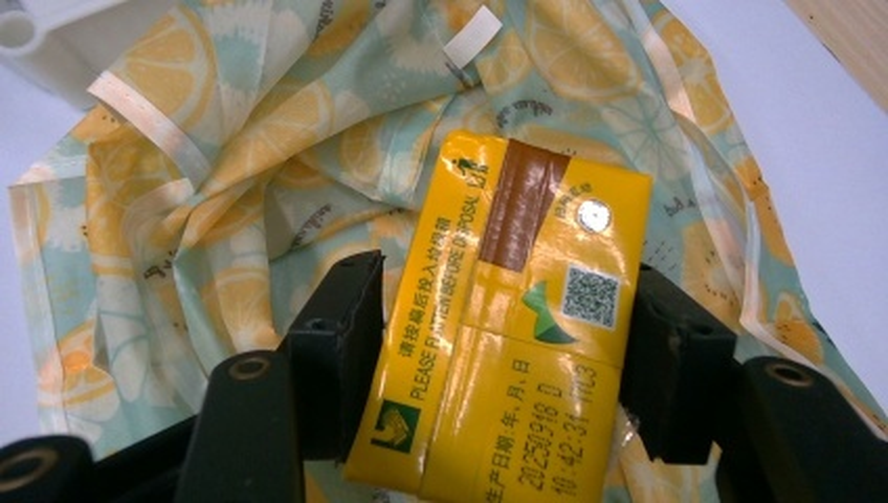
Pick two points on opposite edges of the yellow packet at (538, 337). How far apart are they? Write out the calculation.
Physical span ≈ 3.3 cm
Endpoints: (396, 301), (624, 359)
Span in pixels = √((624 - 396)² + (359 - 301)²) = 235 px
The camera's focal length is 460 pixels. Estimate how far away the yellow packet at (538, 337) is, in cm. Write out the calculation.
Depth = focal length × physical span / span in pixels = 460 × 3.3 / 235 = 6.5 cm
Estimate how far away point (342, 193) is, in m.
0.18
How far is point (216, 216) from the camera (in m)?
0.14
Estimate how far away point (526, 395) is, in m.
0.06
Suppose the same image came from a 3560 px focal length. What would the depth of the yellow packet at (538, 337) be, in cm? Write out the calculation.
Depth = focal length × physical span / span in pixels = 3560 × 3.3 / 235 = 50.0 cm
